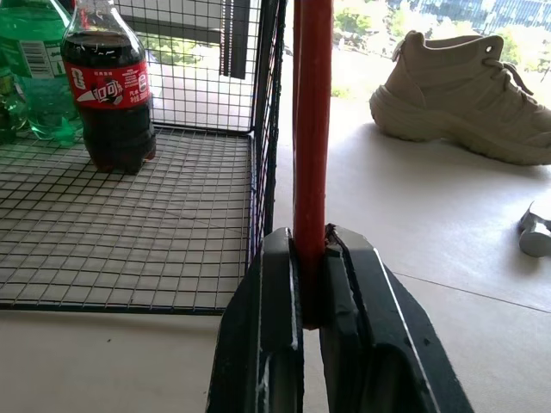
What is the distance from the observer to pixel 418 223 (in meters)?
0.302

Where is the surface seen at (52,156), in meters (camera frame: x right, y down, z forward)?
(-0.209, -0.047, 0.320)

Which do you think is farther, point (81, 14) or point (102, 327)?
point (81, 14)

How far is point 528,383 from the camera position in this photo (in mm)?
187

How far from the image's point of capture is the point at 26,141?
1.081ft

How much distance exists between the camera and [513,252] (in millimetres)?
284

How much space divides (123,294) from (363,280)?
17.9 centimetres

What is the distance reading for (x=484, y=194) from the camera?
35.9 cm

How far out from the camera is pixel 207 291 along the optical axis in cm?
21.3

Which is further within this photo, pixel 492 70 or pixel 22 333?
pixel 492 70

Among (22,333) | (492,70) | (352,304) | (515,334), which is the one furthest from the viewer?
(492,70)

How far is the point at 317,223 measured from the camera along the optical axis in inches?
3.04

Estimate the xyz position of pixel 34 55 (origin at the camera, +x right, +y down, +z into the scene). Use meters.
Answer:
(-0.195, -0.123, 0.276)

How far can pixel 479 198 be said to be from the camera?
1.149 ft

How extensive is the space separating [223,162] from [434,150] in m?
0.275

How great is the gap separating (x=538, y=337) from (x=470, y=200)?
16.4cm

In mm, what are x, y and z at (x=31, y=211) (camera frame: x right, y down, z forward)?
(-181, 5, 253)

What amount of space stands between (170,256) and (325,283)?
0.591ft

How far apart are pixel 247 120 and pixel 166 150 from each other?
0.122m

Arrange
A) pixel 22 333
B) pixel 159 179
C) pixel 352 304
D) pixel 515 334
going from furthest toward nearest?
pixel 159 179
pixel 515 334
pixel 22 333
pixel 352 304

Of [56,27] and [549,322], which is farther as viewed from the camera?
[56,27]

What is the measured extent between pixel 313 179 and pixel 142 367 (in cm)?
15.1

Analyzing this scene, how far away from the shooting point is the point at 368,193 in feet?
1.095
